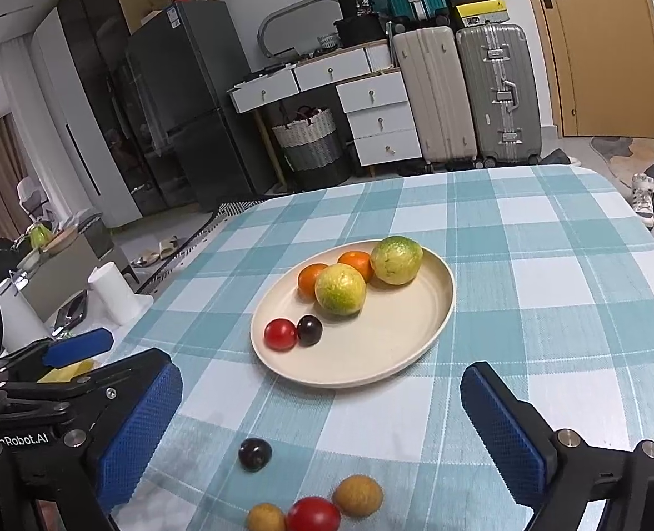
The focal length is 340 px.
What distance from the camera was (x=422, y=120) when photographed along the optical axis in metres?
1.579

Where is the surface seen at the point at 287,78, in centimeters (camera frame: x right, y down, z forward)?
(-20.9, -101.4, 163.9)

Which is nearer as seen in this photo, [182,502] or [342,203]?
[182,502]

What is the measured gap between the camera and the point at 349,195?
1.966 ft

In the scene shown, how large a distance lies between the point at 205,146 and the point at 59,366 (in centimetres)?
214.9

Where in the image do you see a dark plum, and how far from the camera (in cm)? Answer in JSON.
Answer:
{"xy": [254, 454], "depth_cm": 21.6}

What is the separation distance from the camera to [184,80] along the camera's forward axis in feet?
5.860

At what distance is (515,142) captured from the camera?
56.40 inches

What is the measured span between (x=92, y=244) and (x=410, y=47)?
186.8 cm

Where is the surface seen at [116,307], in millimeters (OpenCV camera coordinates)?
(-460, 91, 641)

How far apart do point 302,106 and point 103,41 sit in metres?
1.729

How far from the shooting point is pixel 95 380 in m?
0.123

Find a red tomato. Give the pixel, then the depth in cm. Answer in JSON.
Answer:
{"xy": [313, 519], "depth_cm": 15.7}

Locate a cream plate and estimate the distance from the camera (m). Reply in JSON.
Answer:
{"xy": [406, 337], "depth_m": 0.288}

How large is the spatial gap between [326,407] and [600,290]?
10.92 inches

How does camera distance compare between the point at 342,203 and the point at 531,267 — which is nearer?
the point at 531,267

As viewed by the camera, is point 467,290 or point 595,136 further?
point 595,136

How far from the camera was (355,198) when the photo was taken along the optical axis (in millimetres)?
586

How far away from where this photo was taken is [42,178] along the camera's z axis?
7.932 ft

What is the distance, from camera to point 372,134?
173.0cm
